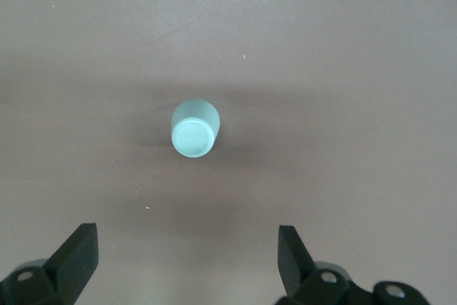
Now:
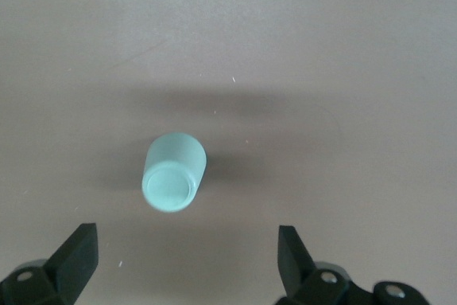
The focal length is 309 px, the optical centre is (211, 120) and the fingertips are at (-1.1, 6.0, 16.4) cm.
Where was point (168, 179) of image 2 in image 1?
[192, 130]
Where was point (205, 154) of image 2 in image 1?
[220, 120]
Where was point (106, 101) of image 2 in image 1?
[141, 73]
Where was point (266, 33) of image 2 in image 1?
[271, 18]
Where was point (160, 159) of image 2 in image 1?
[185, 116]
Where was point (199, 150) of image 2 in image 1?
[216, 113]
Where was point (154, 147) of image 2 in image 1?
[180, 108]
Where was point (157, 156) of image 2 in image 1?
[183, 114]
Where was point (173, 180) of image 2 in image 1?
[196, 131]
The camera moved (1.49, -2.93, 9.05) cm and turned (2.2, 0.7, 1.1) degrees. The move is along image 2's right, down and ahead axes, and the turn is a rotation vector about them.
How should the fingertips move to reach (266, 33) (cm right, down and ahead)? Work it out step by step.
In image 1: (271, 18)
Lens distortion: small
Without the rotation = (271, 18) rotated by (-2.2, -0.7, -1.1) degrees = (265, 30)
Shift in y = 30 - 33 = -3 px, too small to triangulate
Depth by eye ≈ 36.0 cm
Right of the camera ≈ 6.4 cm
Down from the camera ≈ -10.3 cm
Offset = (right, down, depth) - fingertips = (6.4, -10.3, 36.0) - (-1.1, 6.0, 16.4) = (7.5, -16.3, 19.6) cm
Between the fingers? no
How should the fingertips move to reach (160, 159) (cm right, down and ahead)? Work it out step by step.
In image 1: (185, 116)
Lens distortion: small
Without the rotation = (185, 116) rotated by (-2.2, -0.7, -1.1) degrees = (181, 128)
Shift in y = 128 - 159 = -31 px
Pixels from centre = 128 - 120 = 8 px
Depth = (focal length · move down - pixels from centre · move ahead) / shift = (309 · (-2.93) - 8 · 9.05) / (-31) = (-905.37 - 72.4) / (-31) = -977.77 / (-31) = 31.5 cm
Right of the camera = (x - centre x) · depth / focal length = (160 - 211) · 31.5 / 309 = -5.2 cm
Down from the camera = (y - centre y) · depth / focal length = (159 - 120) · 31.5 / 309 = 4.0 cm
Offset = (right, down, depth) - fingertips = (-5.2, 4.0, 31.5) - (-1.1, 6.0, 16.4) = (-4.1, -2.0, 15.1) cm
Between the fingers? no
